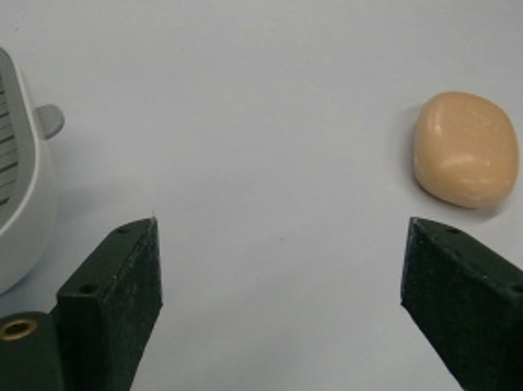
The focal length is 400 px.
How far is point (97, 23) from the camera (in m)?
0.306
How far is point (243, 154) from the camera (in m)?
0.230
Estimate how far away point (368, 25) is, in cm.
34.6
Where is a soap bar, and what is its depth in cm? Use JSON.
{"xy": [464, 134], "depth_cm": 22.5}
